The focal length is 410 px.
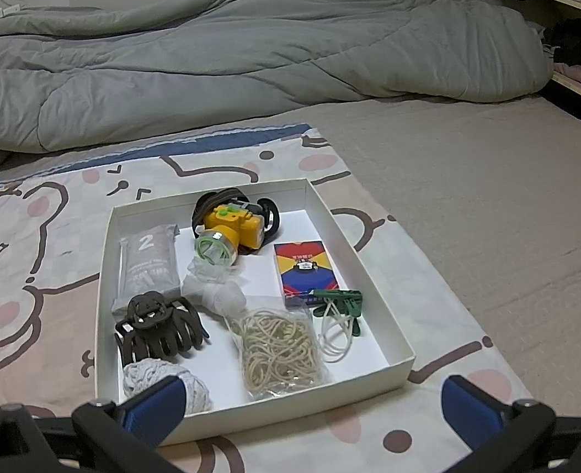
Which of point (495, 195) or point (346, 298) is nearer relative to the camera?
point (346, 298)

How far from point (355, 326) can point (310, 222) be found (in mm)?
189

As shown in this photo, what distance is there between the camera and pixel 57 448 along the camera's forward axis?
0.247 ft

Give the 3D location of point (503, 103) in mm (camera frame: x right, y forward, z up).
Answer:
(597, 1018, 396)

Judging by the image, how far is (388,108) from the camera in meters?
0.925

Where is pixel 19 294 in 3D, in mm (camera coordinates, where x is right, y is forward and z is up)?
(-348, 438, -64)

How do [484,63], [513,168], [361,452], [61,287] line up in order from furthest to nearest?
[484,63] → [513,168] → [61,287] → [361,452]

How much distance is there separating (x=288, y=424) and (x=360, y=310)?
143mm

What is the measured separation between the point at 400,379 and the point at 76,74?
2.932 ft

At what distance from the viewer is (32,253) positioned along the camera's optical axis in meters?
0.507

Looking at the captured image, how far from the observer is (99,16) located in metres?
0.899

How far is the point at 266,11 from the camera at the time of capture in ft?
3.334

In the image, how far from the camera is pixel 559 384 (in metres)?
0.348

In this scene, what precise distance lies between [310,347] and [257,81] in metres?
0.666

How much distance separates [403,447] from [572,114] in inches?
46.67

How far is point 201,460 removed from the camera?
0.294 m

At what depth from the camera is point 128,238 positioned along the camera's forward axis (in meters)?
0.510

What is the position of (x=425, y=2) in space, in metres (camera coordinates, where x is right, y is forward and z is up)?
(0.413, 1.115, 0.763)

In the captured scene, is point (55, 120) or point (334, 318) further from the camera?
point (55, 120)

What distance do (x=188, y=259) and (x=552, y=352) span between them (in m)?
0.447

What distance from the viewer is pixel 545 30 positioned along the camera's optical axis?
1116 millimetres

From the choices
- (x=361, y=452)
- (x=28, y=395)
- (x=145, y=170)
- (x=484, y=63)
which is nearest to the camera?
(x=361, y=452)

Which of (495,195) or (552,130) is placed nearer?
(495,195)
